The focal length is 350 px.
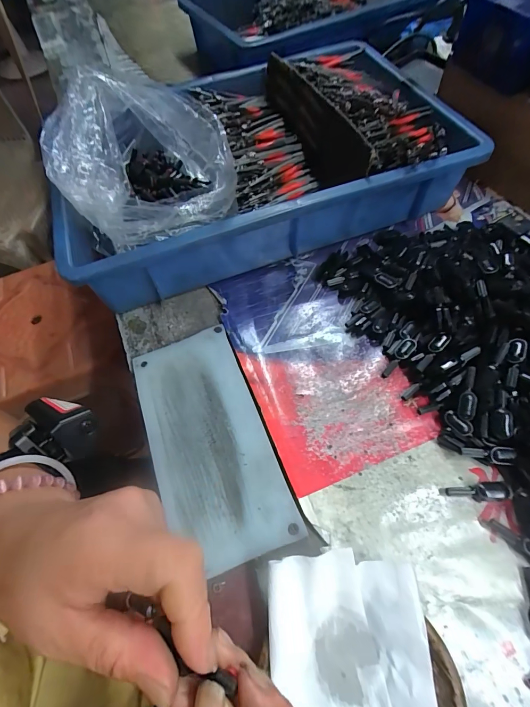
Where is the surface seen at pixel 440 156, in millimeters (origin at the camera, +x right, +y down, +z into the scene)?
(172, -193, 344)

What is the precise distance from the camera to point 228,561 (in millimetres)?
248

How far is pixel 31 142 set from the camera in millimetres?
1058

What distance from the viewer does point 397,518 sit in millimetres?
261

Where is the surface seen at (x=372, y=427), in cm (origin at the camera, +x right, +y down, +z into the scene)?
(9.1, 6.2, 29.6)

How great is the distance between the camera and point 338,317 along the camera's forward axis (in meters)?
0.355

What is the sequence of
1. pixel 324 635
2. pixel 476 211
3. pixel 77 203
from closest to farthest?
pixel 324 635
pixel 77 203
pixel 476 211

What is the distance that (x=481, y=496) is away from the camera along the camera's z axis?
10.22 inches

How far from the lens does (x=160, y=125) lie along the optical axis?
378 millimetres

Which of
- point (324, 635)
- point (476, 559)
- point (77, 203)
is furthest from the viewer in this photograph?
point (77, 203)

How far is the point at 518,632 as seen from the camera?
22.6cm

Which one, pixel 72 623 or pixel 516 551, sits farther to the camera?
pixel 516 551

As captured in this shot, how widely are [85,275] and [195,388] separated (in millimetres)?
136

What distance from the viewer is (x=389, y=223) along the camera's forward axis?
0.409m

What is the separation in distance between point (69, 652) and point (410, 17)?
837mm

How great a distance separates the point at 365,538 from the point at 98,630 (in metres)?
0.182

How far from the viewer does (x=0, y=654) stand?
212 millimetres

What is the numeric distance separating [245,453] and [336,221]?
0.821 feet

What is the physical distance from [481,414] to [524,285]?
12.4cm

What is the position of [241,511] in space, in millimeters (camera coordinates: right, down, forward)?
(-17, 119, 263)

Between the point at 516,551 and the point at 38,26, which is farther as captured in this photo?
the point at 38,26

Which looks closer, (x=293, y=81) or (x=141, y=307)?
(x=141, y=307)

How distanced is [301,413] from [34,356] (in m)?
0.504
